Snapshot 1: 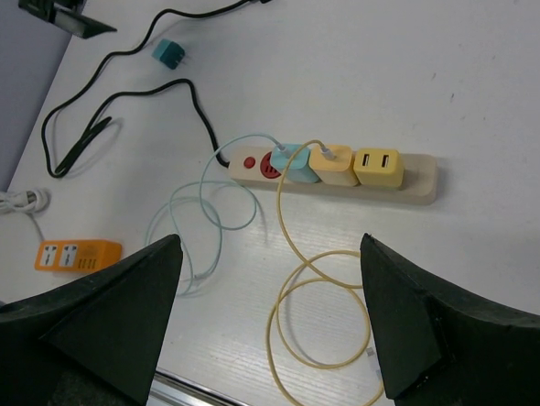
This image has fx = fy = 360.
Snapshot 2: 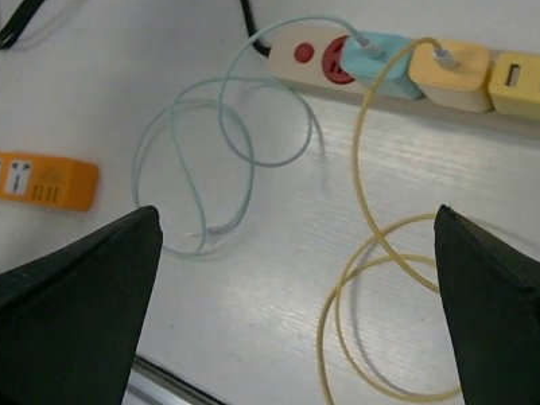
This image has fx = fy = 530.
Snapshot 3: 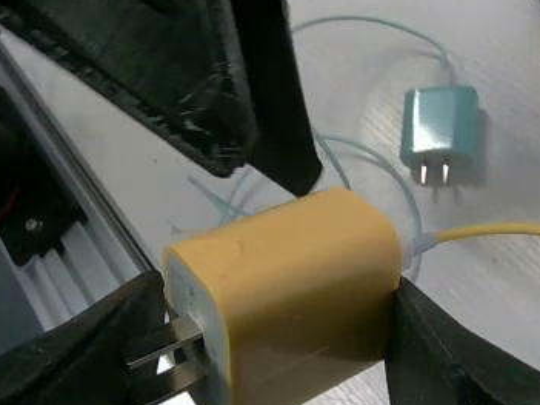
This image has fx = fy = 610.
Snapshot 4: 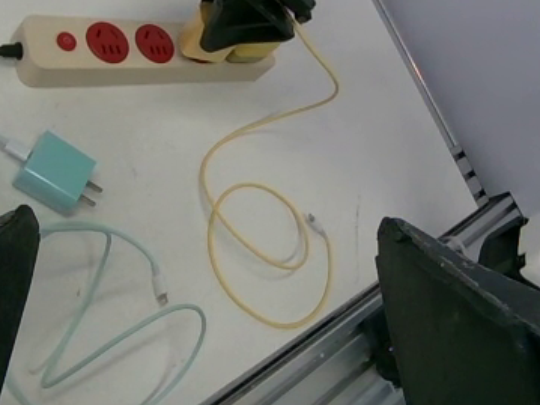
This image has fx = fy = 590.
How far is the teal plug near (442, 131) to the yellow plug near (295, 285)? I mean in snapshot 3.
The Euclidean distance from the teal plug near (442, 131) to the yellow plug near (295, 285) measures 25.1 cm.
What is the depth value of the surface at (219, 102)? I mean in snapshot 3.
The surface at (219, 102) has a depth from the camera of 13.0 cm.
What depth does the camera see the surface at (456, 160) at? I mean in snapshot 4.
Judging by eye, the surface at (456, 160) is 81.4 cm from the camera.
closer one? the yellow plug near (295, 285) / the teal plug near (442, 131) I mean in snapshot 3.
Comparing the yellow plug near (295, 285) and the teal plug near (442, 131), the smaller distance from the camera belongs to the yellow plug.
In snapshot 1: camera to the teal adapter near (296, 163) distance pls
The teal adapter near (296, 163) lies at roughly 36.7 cm from the camera.
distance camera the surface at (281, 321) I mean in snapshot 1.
The depth of the surface at (281, 321) is 40.5 cm.
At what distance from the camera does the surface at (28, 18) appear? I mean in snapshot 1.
The distance between the lens and the surface at (28, 18) is 78.2 cm.
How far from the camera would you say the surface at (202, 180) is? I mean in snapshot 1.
The estimated depth of the surface at (202, 180) from the camera is 52.2 cm.
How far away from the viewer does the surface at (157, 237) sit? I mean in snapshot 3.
Seen from the camera, the surface at (157, 237) lies at a depth of 44.5 cm.
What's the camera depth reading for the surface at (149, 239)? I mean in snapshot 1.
The camera depth at the surface at (149, 239) is 53.5 cm.
